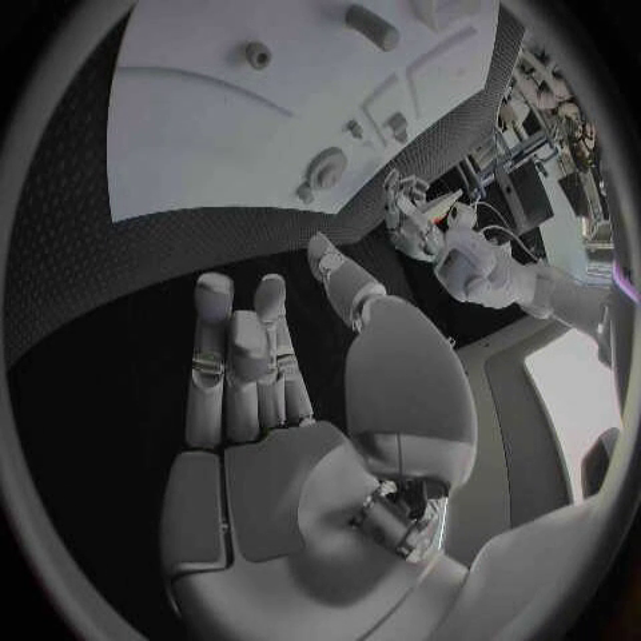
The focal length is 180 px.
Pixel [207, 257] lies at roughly 238 millimetres from the camera.
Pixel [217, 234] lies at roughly 212 millimetres from the camera.
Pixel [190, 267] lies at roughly 228 millimetres from the camera.
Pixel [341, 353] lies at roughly 858 millimetres from the camera.
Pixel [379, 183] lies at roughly 355 millimetres from the camera.
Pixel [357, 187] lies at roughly 321 millimetres from the camera.
